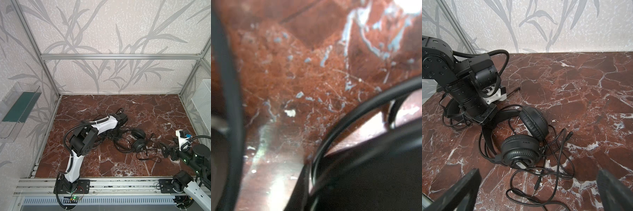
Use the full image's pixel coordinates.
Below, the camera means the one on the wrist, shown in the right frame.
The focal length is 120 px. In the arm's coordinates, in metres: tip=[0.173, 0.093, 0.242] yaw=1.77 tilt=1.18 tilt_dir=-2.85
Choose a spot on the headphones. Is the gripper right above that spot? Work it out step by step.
Headphones: at (520, 151)
Where the gripper would land: (559, 200)
Error right in the picture ≈ -0.065 m
Error up in the picture ≈ 0.072 m
Picture right, in the arm's axes = (cos(yaw), sin(yaw)) = (cos(1.77), sin(1.77)) = (-0.198, 0.980)
Picture up, in the arm's axes = (-sin(yaw), cos(yaw)) = (-0.980, -0.198)
Move = error right × picture right + error up × picture up = -0.065 × (-0.198, 0.980) + 0.072 × (-0.980, -0.198) = (-0.058, -0.078) m
New position = tip + move = (0.173, 0.093) + (-0.058, -0.078) = (0.115, 0.015) m
Length of the move = √((-0.058)² + (-0.078)²) = 0.097 m
Lined up (within 0.02 m)? 0.097 ≥ 0.02, so no
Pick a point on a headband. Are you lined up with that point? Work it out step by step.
Headband: at (487, 139)
Where the gripper would land: (559, 200)
Error right in the picture ≈ -0.202 m
Error up in the picture ≈ 0.148 m
Picture right, in the arm's axes = (cos(yaw), sin(yaw)) = (cos(1.77), sin(1.77)) = (-0.198, 0.980)
Picture up, in the arm's axes = (-sin(yaw), cos(yaw)) = (-0.980, -0.198)
Move = error right × picture right + error up × picture up = -0.202 × (-0.198, 0.980) + 0.148 × (-0.980, -0.198) = (-0.105, -0.227) m
New position = tip + move = (0.173, 0.093) + (-0.105, -0.227) = (0.068, -0.134) m
Length of the move = √((-0.105)² + (-0.227)²) = 0.250 m
Lined up (within 0.02 m)? 0.250 ≥ 0.02, so no
